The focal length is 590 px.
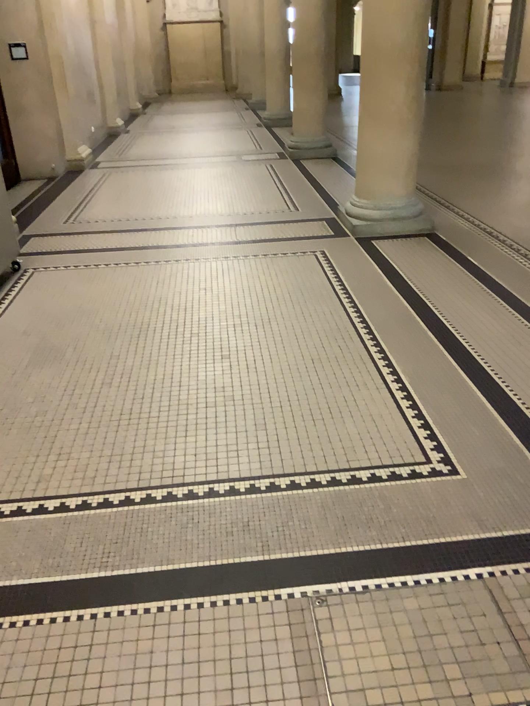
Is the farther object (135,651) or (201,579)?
(201,579)

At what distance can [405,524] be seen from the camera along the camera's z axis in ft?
6.67

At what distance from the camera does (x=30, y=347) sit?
11.2 feet

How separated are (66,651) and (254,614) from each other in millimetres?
537

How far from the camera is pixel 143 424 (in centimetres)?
265

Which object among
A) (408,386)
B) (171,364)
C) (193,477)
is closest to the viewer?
(193,477)

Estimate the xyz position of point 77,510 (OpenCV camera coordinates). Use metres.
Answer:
(-0.69, 0.61, 2.17)

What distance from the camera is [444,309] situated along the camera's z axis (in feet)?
12.0

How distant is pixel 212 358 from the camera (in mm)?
3195

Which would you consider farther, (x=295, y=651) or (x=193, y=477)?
(x=193, y=477)

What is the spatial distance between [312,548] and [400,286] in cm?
245

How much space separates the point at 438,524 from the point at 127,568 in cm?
106

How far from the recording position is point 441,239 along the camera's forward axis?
493 cm

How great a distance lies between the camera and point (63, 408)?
2805 mm

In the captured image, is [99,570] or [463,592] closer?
[463,592]

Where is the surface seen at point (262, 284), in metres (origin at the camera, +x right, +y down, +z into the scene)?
(-0.01, -0.43, 4.15)

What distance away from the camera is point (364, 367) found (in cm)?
304

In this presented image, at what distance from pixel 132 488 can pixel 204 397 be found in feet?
2.27

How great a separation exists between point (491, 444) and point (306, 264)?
2379mm

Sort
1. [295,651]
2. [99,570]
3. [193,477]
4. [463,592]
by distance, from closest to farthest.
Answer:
[295,651] < [463,592] < [99,570] < [193,477]

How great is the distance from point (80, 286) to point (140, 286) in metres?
0.46

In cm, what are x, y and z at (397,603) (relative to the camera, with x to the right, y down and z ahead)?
(40, 77, 174)

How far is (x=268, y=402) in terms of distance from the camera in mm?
2781
